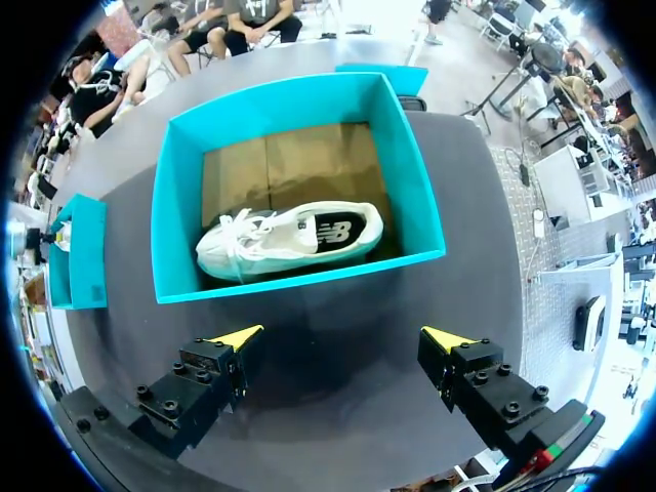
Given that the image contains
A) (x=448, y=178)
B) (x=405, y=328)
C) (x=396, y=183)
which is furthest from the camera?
(x=448, y=178)

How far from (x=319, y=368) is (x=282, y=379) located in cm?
7.4

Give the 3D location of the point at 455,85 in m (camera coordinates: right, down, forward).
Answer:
(1.059, -1.563, 1.361)

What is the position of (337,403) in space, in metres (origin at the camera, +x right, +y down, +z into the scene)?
(-0.010, 0.286, 0.336)

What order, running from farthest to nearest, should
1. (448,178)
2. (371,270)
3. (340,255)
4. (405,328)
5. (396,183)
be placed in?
(448,178) > (405,328) > (396,183) > (340,255) > (371,270)

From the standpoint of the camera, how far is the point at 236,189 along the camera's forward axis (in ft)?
1.16

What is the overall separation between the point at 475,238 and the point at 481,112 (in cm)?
173.6

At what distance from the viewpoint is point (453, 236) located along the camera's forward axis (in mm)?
383

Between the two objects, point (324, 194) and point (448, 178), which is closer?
point (324, 194)

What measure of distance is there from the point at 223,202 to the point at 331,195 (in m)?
0.20

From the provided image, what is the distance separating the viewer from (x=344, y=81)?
0.877 feet

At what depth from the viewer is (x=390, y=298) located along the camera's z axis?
0.36m

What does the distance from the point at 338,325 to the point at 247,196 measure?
11.02 inches

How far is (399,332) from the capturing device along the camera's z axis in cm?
35.8

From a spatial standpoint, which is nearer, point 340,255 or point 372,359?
point 340,255

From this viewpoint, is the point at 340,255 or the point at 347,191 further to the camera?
the point at 347,191

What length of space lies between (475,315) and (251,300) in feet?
1.42

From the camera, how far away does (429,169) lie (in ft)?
1.30

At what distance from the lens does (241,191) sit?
1.163 feet

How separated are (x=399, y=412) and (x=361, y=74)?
0.62 meters

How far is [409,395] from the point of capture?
34.6cm

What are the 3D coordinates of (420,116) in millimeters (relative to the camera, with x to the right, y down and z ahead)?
(183, -318, 410)

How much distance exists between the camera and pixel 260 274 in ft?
0.93
